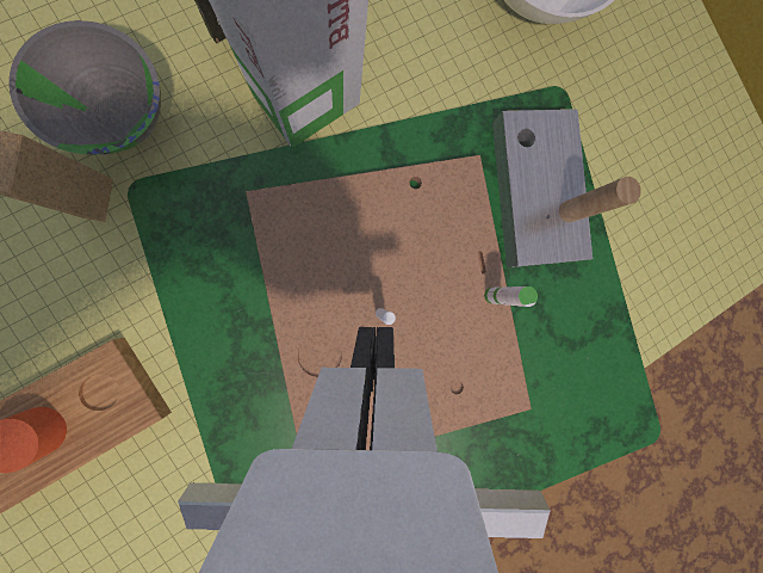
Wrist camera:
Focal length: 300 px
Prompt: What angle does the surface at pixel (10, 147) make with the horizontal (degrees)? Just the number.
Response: 1

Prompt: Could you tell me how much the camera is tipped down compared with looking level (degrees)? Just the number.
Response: 83

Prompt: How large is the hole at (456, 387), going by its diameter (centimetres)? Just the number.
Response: 1.1

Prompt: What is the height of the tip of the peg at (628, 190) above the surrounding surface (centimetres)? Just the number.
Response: 5.1

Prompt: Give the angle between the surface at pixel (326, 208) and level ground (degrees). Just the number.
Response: 0

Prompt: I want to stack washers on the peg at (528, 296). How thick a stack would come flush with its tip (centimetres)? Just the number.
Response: 4.8

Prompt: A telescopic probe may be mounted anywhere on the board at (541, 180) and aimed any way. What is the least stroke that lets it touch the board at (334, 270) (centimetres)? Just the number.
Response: 0.8

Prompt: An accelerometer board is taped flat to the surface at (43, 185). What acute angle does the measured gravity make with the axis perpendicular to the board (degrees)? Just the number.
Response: 90

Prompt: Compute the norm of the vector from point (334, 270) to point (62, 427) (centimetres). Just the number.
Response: 20.8

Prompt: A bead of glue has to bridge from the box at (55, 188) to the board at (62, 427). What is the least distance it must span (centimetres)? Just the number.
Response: 8.5

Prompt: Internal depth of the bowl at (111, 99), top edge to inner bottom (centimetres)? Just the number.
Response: 3.2

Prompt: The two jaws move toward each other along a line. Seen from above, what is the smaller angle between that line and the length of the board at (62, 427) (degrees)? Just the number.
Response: 31

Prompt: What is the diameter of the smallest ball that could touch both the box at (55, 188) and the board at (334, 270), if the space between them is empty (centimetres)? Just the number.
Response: 9.6

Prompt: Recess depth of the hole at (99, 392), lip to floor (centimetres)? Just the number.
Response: 0.3

